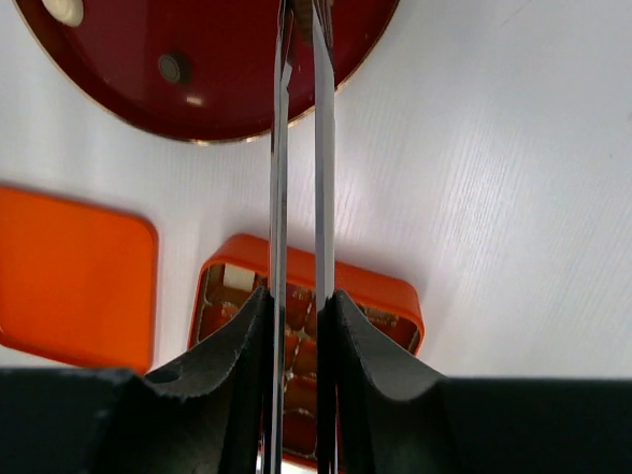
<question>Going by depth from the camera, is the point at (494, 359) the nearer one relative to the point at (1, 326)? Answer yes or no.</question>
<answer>Yes.</answer>
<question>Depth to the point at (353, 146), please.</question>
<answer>Approx. 33.6 cm.</answer>
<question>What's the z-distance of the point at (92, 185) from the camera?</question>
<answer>Approx. 37.8 cm.</answer>
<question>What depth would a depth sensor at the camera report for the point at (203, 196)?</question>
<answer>Approx. 36.8 cm.</answer>
